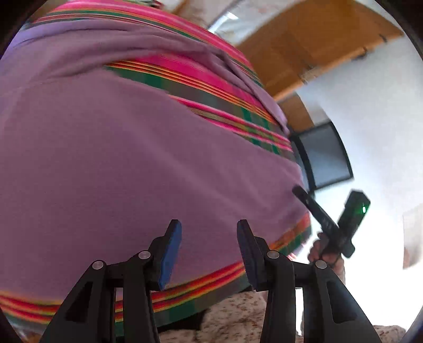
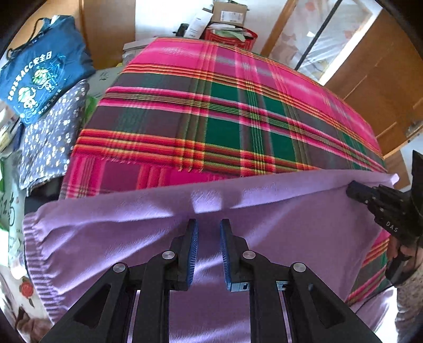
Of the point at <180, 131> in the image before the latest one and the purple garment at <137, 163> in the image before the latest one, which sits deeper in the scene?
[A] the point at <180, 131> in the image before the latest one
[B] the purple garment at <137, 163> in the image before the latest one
A
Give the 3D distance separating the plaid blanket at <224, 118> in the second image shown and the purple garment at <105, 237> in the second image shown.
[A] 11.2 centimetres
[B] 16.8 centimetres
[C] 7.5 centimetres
B
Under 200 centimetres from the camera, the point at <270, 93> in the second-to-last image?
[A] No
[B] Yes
B
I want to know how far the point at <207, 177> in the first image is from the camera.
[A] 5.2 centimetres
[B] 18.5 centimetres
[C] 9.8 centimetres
B
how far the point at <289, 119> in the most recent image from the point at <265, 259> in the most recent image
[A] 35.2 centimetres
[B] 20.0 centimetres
B
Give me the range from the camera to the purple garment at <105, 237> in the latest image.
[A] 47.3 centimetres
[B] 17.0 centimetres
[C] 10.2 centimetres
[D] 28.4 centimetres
C
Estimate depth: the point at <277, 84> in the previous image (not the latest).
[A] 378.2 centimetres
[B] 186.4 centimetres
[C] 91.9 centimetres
C
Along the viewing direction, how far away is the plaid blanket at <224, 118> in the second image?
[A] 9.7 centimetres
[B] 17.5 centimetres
B
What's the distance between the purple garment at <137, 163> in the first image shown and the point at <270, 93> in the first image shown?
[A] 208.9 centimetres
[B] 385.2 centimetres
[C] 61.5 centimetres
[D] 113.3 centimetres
D
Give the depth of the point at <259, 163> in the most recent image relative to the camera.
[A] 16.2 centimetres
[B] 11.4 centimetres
A
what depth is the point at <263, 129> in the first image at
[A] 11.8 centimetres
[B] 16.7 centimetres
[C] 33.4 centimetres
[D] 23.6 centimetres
C
